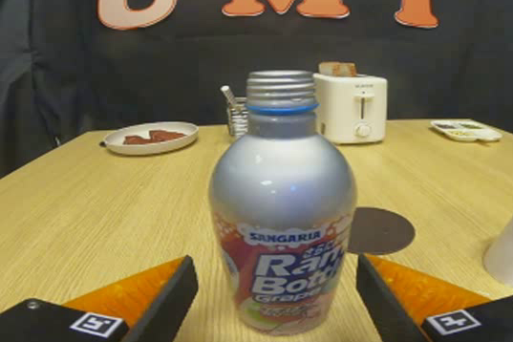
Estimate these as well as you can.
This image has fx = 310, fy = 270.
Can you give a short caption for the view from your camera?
Silver drink bottle between gripper fingers

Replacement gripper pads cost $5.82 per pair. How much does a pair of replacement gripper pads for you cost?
A pair of replacement gripper pads costs $5.82.

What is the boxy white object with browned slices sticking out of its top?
A toaster

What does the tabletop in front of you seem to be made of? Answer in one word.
Wood

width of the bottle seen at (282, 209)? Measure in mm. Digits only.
57

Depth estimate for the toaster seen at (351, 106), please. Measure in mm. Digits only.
519

